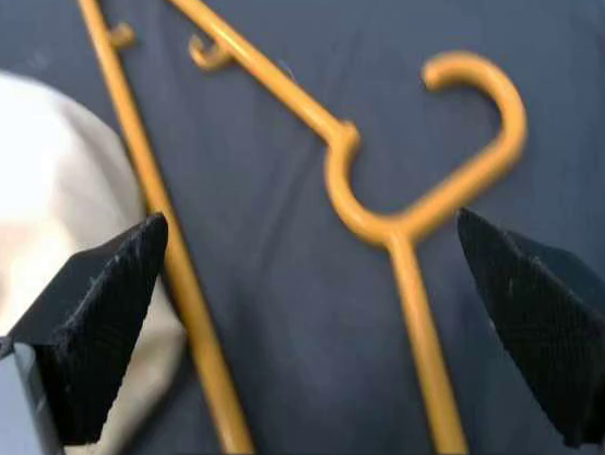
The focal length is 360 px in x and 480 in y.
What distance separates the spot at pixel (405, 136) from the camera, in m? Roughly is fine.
Somewhere near 0.21 metres.
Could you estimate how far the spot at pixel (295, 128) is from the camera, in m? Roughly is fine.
The spot at pixel (295, 128) sits about 0.20 metres away.
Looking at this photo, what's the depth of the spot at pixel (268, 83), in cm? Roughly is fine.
Roughly 21 centimetres.
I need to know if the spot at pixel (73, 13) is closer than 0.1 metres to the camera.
No.
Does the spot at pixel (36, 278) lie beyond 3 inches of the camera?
Yes.
